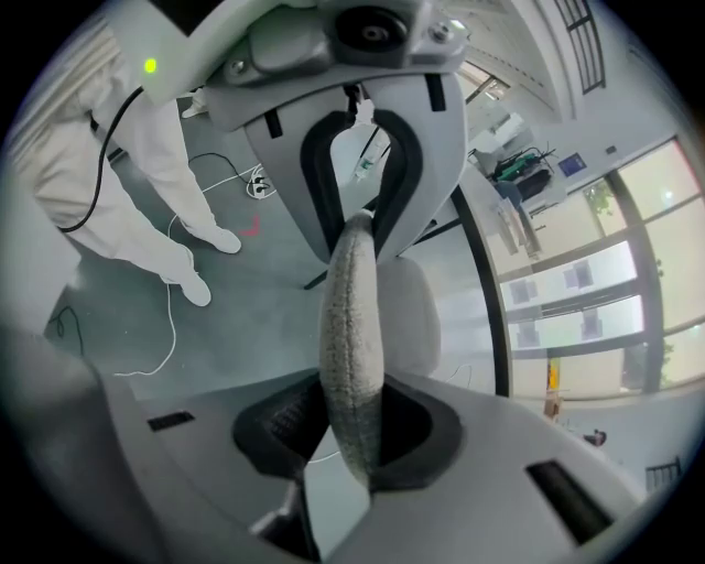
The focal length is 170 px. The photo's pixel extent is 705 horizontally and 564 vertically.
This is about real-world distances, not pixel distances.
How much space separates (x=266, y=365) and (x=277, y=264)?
19.03 inches

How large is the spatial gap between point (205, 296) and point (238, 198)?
0.571m

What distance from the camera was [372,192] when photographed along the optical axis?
1.247 meters

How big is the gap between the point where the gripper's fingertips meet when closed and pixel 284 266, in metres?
0.797

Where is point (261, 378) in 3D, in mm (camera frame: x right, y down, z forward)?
(-419, 424, 633)

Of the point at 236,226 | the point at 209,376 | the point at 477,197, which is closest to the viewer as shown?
the point at 477,197

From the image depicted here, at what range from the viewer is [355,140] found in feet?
4.609

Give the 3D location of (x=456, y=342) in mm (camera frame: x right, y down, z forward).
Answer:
(900, 510, 1291)

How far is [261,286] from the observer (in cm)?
73.5

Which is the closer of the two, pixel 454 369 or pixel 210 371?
pixel 210 371

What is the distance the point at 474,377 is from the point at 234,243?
2.161 meters

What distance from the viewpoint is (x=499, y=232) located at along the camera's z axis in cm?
38.3

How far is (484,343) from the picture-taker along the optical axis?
149.1 cm

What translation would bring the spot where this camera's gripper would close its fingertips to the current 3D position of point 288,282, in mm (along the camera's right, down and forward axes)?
(-325, -62, 689)

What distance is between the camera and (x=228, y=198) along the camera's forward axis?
0.745 meters

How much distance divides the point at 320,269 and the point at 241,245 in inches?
16.82

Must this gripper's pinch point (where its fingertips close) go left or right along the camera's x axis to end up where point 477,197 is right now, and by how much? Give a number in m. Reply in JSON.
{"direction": "right", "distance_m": 0.366}

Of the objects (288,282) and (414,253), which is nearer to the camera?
(288,282)

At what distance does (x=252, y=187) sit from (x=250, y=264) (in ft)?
1.597

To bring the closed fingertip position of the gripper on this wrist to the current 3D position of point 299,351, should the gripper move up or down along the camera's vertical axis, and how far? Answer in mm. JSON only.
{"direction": "down", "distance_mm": 269}

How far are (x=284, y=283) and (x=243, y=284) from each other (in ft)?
0.644

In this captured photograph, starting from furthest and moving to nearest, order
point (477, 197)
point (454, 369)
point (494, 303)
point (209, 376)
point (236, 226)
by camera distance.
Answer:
point (454, 369) > point (236, 226) > point (209, 376) > point (477, 197) > point (494, 303)

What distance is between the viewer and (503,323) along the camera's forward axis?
266 millimetres

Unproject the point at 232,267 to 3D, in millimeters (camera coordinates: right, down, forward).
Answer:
(-586, -83, 694)

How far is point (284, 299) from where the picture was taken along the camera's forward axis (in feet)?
2.530

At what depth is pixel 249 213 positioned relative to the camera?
78.3cm
